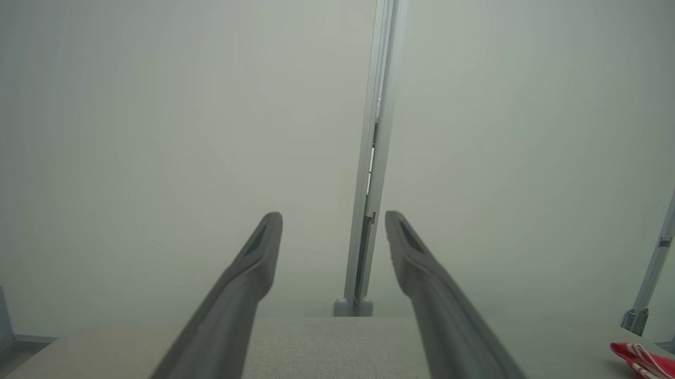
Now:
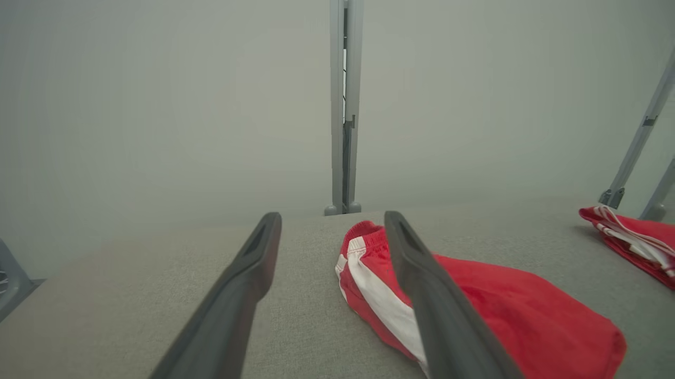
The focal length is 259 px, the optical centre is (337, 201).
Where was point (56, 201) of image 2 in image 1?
[70, 256]
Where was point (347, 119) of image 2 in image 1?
[367, 214]
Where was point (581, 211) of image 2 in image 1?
[613, 346]
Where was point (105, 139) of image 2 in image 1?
[138, 206]
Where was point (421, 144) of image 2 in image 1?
[438, 246]
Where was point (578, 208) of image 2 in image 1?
[608, 341]
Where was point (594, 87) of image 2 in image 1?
[606, 207]
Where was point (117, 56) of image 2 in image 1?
[172, 137]
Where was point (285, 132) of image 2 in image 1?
[307, 221]
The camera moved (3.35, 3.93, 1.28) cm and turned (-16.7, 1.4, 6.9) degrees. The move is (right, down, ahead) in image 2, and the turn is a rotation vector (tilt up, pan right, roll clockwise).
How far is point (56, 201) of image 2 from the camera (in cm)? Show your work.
In image 1: (70, 256)
Lens distortion: too large to triangulate
Depth by eye ≈ 65.7 cm
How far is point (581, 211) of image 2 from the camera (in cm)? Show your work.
In image 1: (613, 346)
Lens distortion: too large to triangulate
Depth by eye ≈ 41.8 cm
